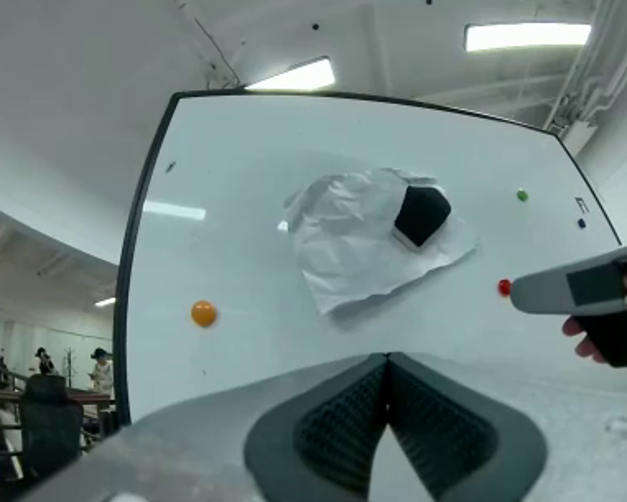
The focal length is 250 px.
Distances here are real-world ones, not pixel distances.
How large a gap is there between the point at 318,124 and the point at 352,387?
485 millimetres

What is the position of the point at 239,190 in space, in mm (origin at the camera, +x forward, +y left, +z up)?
(391, 119, 94)

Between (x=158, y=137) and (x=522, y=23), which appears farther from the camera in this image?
(x=522, y=23)

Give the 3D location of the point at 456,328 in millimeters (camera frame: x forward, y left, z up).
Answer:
(317, -203, -119)

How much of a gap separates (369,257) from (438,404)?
0.287 meters

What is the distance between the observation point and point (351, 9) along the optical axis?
1.632 metres

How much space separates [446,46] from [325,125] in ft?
8.704

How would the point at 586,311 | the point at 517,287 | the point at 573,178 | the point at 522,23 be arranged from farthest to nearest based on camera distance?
the point at 522,23 → the point at 573,178 → the point at 517,287 → the point at 586,311

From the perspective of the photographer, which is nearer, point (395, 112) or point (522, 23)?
point (395, 112)

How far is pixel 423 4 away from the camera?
1.487m

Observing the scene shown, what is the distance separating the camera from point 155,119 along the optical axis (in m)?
2.227

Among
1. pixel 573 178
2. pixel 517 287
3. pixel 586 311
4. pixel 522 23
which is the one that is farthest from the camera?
pixel 522 23

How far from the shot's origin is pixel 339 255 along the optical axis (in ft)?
1.134

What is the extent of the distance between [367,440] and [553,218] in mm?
653

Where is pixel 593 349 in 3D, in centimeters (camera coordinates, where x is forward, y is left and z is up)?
(9.8, -18.4, -7.7)

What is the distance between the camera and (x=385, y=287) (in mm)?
325

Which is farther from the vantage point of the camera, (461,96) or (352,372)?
(461,96)

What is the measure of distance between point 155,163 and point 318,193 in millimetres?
297

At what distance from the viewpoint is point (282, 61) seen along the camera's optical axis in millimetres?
2130

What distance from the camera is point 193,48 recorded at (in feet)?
5.222

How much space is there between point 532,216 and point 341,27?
247.6cm

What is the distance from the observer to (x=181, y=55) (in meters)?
1.644

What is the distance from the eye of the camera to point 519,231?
392 millimetres
